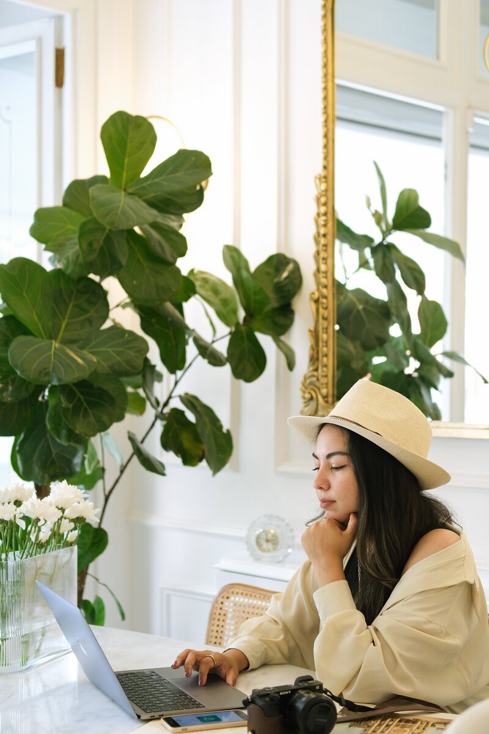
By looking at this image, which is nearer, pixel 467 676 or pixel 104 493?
pixel 467 676

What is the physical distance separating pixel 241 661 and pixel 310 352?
137 cm

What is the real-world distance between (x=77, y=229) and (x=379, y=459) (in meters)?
1.22

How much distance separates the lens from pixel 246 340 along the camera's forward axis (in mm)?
2840

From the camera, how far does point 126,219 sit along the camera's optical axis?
2252 mm

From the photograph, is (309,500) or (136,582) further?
(136,582)

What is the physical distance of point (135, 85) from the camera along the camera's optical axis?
11.7 ft

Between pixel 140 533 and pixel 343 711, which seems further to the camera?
pixel 140 533

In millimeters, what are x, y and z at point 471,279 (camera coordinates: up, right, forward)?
(249, 650, 2480)

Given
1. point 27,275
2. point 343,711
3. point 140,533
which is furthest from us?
point 140,533

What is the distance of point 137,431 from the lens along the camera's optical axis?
3527 mm

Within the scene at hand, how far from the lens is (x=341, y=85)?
2842 millimetres

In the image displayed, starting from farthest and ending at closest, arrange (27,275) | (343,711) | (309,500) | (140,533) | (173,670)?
1. (140,533)
2. (309,500)
3. (27,275)
4. (173,670)
5. (343,711)

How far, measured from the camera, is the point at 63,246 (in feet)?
8.07

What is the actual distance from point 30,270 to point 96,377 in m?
0.33

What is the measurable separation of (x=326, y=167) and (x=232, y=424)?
97 centimetres

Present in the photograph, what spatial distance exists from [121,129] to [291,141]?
80 cm

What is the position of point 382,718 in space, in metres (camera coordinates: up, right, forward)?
(-0.57, 0.22, 1.41)

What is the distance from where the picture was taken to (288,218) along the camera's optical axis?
9.99ft

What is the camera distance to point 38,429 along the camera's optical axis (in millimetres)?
2439

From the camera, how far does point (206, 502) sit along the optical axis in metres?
3.27

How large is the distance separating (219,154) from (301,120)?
387 mm

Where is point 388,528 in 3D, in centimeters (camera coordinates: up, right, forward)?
(-32, 28, 171)
